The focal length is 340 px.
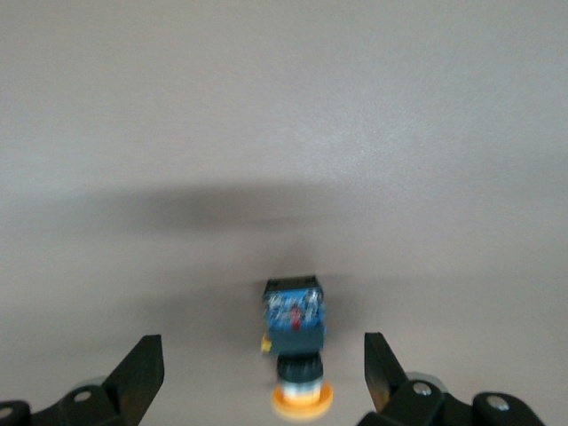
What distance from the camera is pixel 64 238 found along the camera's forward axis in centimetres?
21.8

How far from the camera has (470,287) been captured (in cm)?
22.3

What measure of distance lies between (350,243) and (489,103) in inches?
4.74

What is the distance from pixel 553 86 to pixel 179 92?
0.226 meters

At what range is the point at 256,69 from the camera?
0.204 meters

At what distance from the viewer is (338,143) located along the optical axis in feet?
0.690

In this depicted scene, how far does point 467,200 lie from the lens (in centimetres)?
21.5

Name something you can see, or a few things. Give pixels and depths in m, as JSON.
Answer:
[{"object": "button", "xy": [295, 335], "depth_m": 0.197}]

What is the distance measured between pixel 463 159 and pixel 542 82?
6.4 centimetres

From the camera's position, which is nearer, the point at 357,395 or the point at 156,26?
the point at 156,26

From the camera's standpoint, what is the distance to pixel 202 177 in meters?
0.213

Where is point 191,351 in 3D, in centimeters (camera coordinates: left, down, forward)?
(6.4, 9.2, 22.9)

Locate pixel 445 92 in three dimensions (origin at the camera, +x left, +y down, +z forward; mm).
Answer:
(-97, -74, 206)

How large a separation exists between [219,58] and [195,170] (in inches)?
2.70

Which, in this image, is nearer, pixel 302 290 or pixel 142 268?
pixel 302 290

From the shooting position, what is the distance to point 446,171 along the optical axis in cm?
21.3

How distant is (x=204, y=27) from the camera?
7.90 inches
